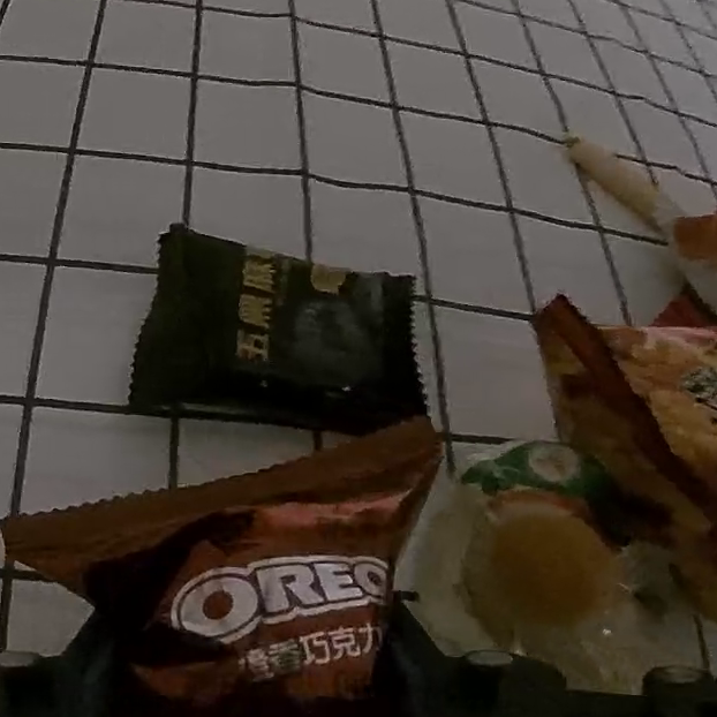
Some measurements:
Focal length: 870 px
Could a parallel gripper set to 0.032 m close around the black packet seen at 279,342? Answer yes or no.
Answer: no
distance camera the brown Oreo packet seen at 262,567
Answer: About 0.131 m.
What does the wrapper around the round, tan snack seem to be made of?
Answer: It seems to be made of clear plastic film with a green printed part.
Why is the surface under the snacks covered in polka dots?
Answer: It isn't; the surface is white with a grid of dark lines.
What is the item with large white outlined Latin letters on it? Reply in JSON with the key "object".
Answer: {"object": "Oreo snack packet"}
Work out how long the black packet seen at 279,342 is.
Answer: 0.071 m.
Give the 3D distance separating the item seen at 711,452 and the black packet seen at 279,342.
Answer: About 0.107 m apart.
